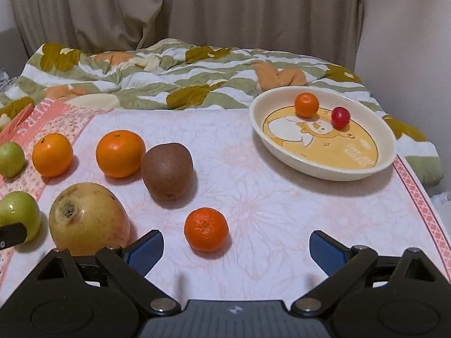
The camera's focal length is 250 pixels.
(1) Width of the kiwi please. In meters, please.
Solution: Approx. 0.051 meters.
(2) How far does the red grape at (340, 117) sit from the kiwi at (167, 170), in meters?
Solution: Approx. 0.248 meters.
